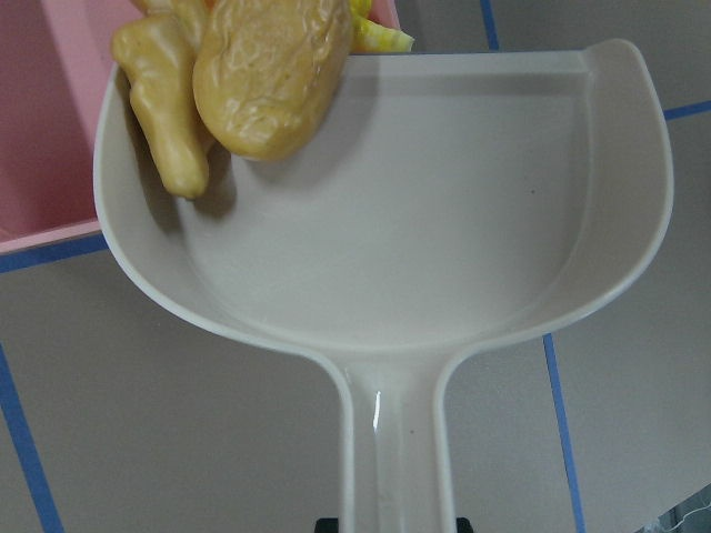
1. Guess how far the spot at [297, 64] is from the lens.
19.2 centimetres
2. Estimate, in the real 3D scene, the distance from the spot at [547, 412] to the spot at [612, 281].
32.3 centimetres
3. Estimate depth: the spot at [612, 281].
17.2 centimetres
